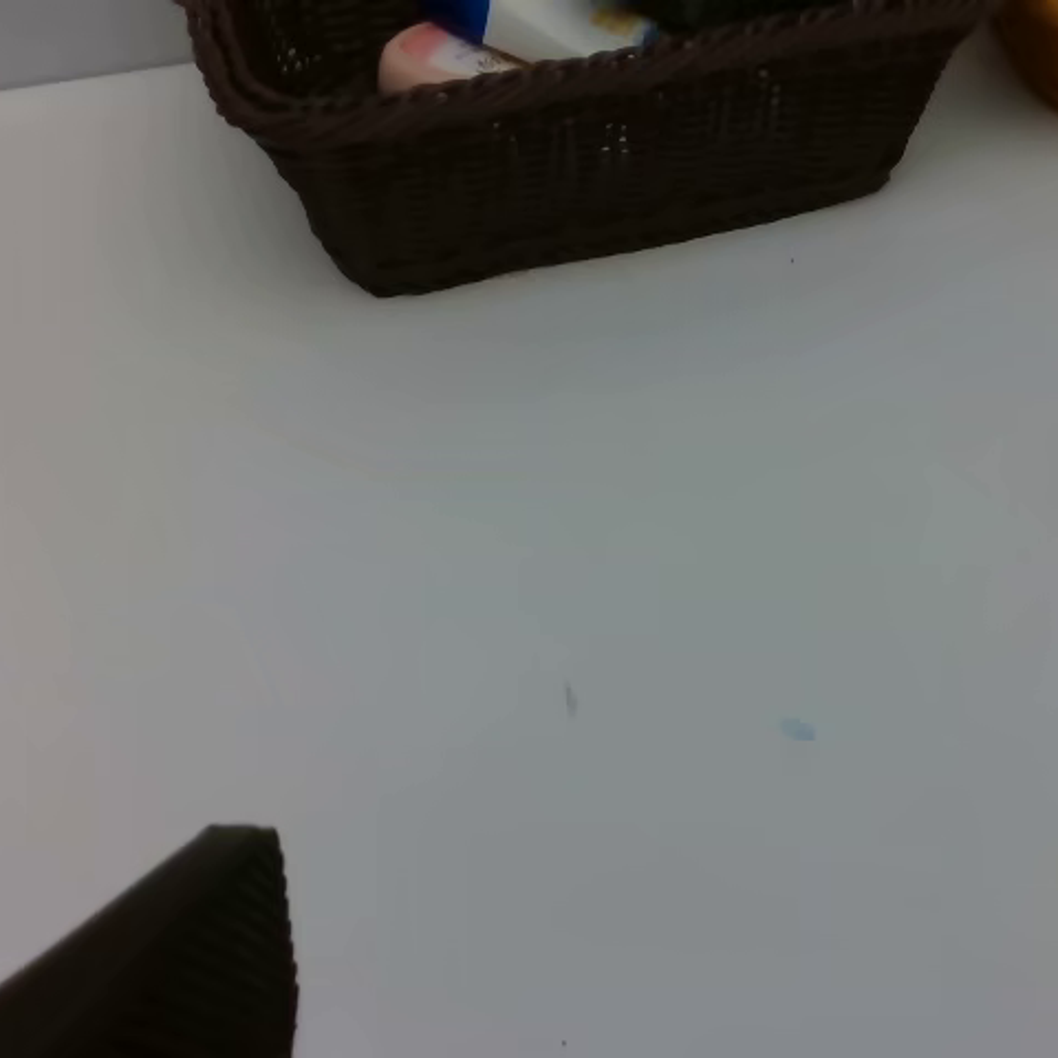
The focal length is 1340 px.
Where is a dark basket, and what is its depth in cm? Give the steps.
Position in the image: (735, 126)
Edge pixels: (263, 147), (904, 147)
Size in pixels = 904 - 263 = 641 px
Real size ≈ 25.4 cm
Distance = focal length × real size / size in pixels = 1340 × 25.4 / 641 = 53.1 cm
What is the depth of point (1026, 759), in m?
0.419
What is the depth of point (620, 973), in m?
0.377
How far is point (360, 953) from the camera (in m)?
0.379
